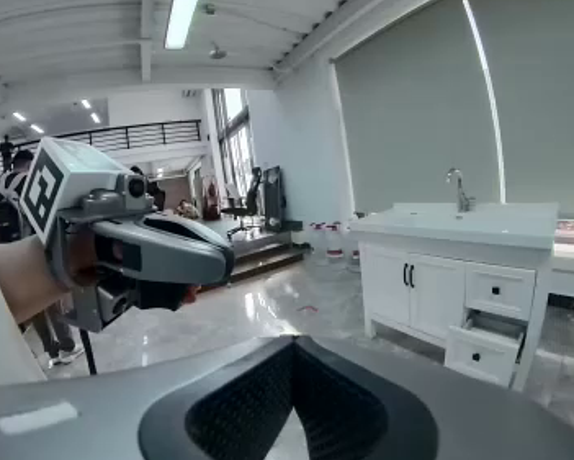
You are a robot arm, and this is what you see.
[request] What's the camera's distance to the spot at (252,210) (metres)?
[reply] 4.318 m
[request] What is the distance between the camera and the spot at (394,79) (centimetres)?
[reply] 218.5 cm
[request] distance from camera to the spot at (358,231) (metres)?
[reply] 1.484 m
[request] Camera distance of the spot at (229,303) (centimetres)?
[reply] 247.6 cm
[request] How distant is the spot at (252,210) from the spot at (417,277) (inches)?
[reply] 135.3 in
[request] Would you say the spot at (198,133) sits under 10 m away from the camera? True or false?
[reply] true
